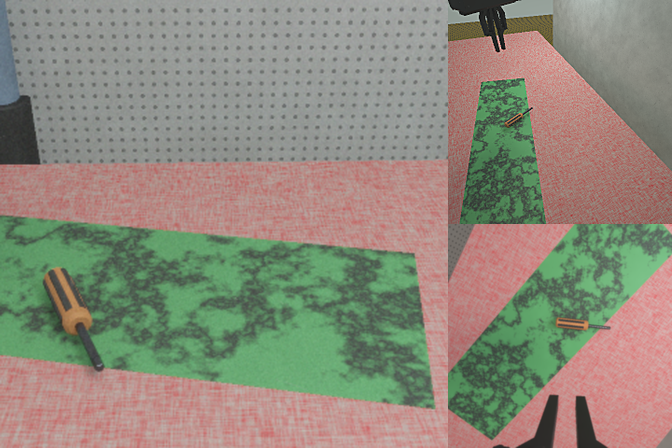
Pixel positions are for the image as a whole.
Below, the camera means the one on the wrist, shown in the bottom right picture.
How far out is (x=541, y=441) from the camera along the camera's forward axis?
0.073 metres

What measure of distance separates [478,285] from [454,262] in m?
0.376

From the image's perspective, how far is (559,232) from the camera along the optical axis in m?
0.363

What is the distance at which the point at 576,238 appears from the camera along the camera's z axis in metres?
0.364

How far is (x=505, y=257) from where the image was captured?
379 millimetres

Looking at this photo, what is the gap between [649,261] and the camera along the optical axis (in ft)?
1.194

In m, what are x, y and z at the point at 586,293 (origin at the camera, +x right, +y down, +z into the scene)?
(0.065, -0.101, 0.385)

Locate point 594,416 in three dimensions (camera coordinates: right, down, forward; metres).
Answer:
(0.095, 0.223, 0.445)

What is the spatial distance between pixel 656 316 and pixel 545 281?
0.280 metres

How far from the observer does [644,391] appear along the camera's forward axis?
425 millimetres

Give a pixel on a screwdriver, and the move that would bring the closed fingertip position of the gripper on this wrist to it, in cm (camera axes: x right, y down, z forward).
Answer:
(576,324), offset (3.4, -7.2, 26.3)

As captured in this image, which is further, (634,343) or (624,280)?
(634,343)

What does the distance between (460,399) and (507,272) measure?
0.353 m

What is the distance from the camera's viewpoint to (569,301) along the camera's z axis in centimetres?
39.0

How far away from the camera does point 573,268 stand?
1.233 feet

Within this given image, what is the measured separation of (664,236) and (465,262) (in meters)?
0.454
